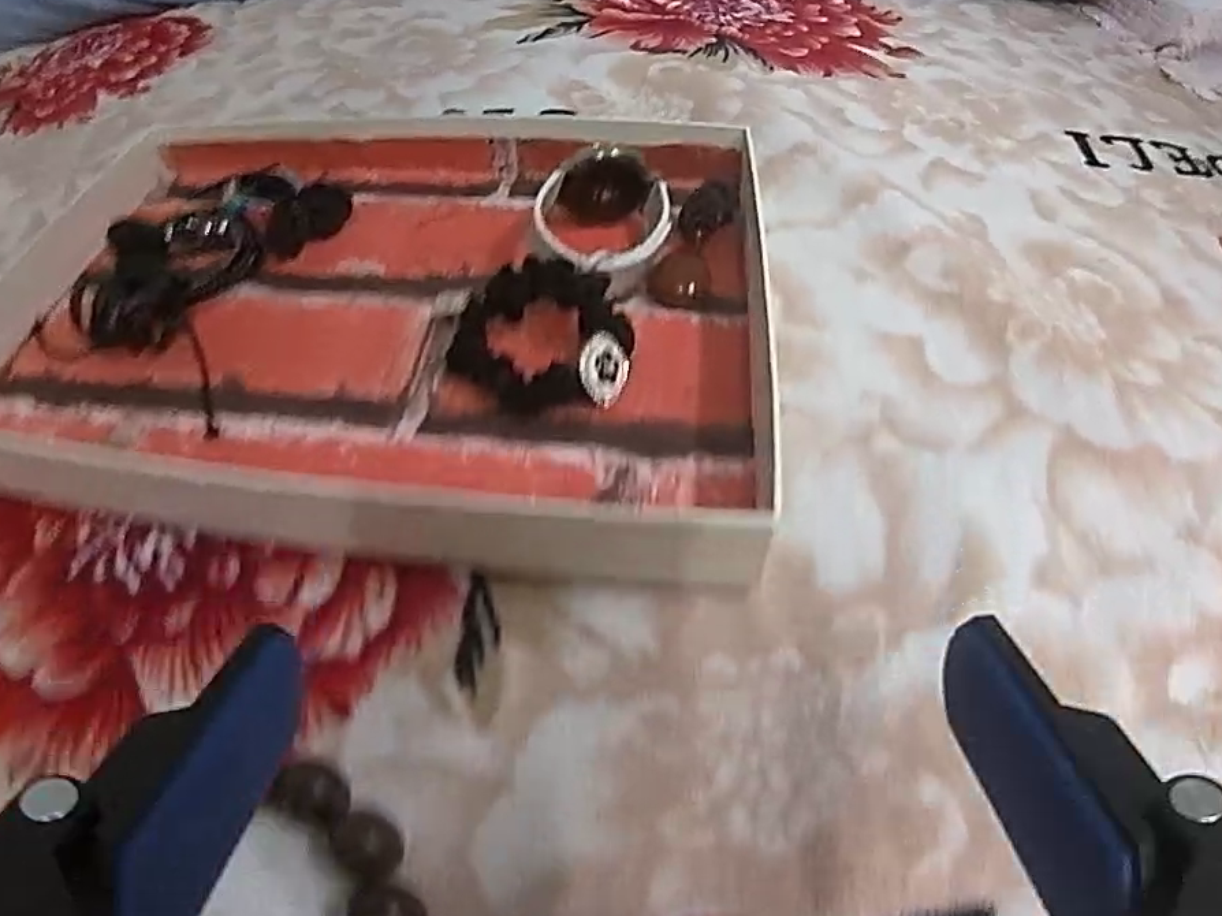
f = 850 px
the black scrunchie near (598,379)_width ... 0.06 m.
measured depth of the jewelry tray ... 0.28 m.
